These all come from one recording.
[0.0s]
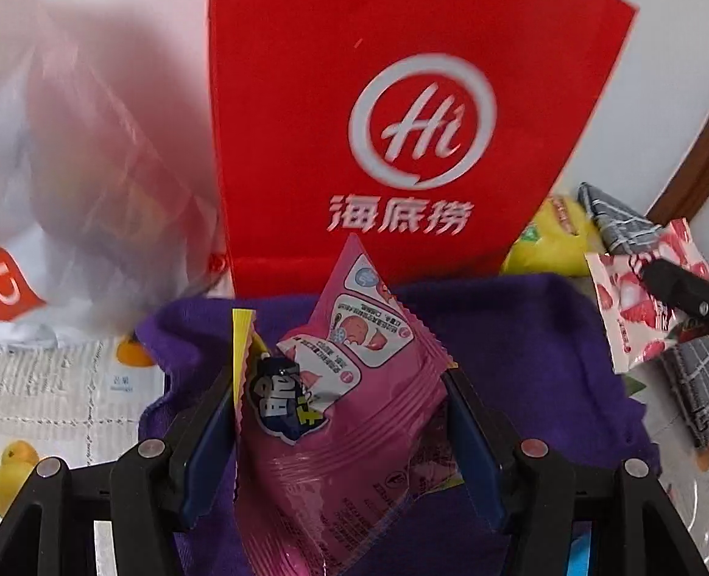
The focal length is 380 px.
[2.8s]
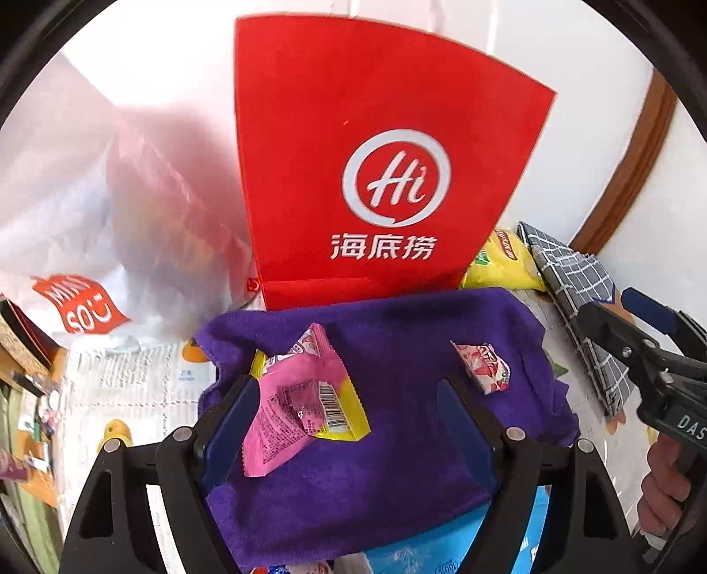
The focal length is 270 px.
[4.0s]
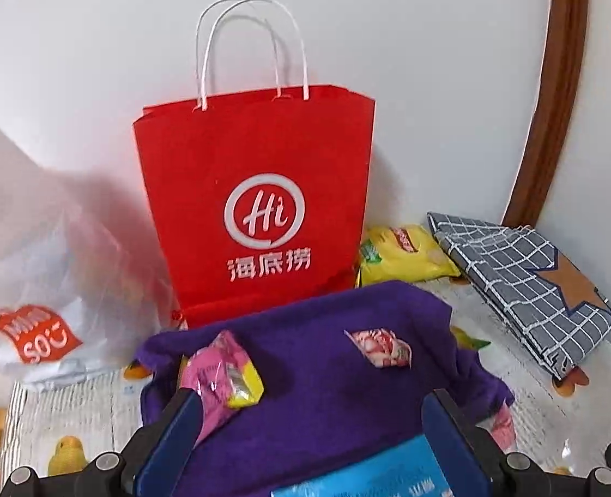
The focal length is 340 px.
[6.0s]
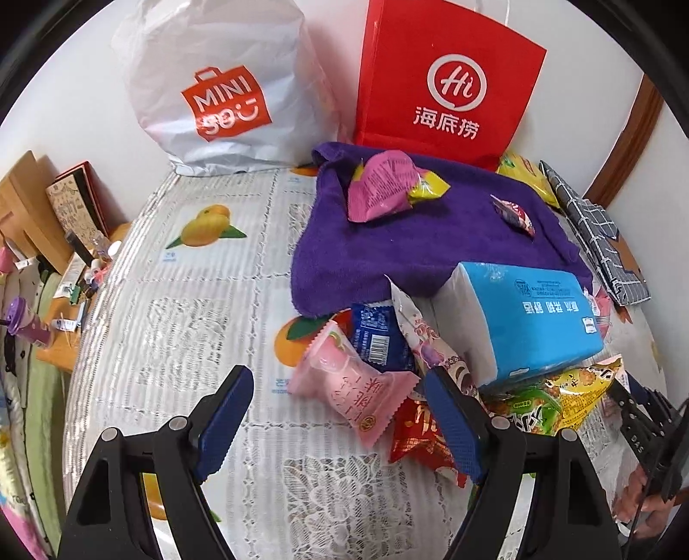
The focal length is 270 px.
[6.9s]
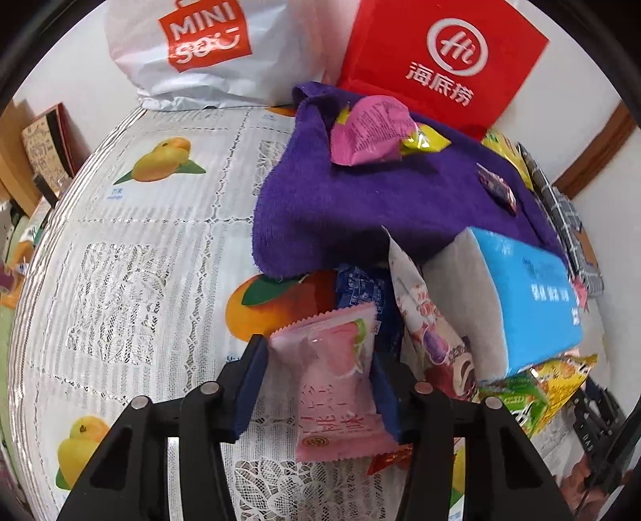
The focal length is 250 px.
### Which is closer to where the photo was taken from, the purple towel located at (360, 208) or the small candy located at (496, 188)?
purple towel

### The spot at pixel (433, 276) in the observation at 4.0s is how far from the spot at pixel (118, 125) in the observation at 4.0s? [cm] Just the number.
47.6

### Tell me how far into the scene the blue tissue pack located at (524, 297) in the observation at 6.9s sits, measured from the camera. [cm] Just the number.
10.1

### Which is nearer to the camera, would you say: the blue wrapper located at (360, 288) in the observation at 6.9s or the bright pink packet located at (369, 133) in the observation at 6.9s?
blue wrapper

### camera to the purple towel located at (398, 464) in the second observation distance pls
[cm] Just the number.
19.9

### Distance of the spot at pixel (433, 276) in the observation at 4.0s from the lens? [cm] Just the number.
48.7

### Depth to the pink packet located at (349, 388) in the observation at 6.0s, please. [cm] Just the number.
14.3

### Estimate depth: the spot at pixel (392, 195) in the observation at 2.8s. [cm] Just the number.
19.2

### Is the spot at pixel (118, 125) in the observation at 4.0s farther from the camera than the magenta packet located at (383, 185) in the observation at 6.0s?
Yes

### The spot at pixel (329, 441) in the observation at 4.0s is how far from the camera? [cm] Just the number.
28.1

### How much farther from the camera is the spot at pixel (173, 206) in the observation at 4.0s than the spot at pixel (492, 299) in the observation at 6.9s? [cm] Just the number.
20.4

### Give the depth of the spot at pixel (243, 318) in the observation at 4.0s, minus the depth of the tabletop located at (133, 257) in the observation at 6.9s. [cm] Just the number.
25.1

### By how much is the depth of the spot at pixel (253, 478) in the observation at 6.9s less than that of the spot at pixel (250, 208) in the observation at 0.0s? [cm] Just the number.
12.1

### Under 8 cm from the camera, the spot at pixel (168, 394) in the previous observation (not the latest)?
No

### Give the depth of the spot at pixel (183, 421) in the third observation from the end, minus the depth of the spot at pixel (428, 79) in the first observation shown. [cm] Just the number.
-7.8

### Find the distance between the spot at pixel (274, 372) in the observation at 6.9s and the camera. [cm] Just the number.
11.8

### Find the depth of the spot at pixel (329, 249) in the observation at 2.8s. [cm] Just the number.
22.7

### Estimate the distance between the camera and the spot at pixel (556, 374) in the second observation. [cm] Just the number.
26.7

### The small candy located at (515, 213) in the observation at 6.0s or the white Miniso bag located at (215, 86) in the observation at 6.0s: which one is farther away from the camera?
small candy

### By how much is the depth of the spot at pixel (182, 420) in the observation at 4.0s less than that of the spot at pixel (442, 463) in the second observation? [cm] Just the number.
11.4

